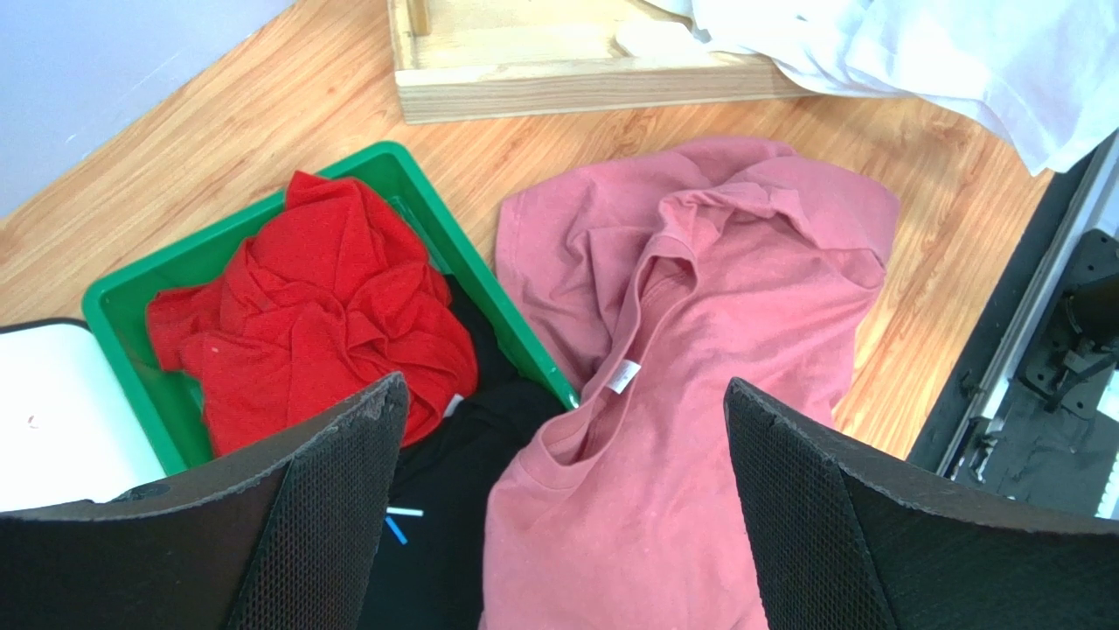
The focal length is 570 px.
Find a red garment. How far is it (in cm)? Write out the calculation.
Pixel: (320, 316)
Opposite edges: (210, 436), (425, 248)
Span in pixels = sqrt((425 - 210)**2 + (436 - 248)**2) = 286 px
Actual span ~ 19.8 cm
Depth = focal length * actual span / span in pixels = 570 * 19.8 / 286 = 39.5 cm
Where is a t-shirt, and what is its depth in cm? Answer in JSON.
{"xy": [693, 255], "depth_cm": 42.9}
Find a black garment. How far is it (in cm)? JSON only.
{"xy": [425, 578], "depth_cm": 37.3}
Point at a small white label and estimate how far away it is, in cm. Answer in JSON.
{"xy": [627, 370], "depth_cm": 40.2}
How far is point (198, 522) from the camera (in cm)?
6.6
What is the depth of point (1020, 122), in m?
0.404
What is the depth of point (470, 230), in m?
0.497
